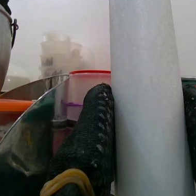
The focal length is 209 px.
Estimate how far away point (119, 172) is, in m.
0.08
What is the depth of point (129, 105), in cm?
7.9
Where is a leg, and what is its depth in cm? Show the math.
Location: (145, 88)
Opposite edges: (112, 84), (180, 82)
Span in pixels = sqrt((180 - 112)^2 + (84 - 82)^2) = 68 px
Actual span: about 2.8 cm
Depth = focal length * actual span / span in pixels = 209 * 2.8 / 68 = 8.6 cm
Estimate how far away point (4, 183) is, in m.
0.39
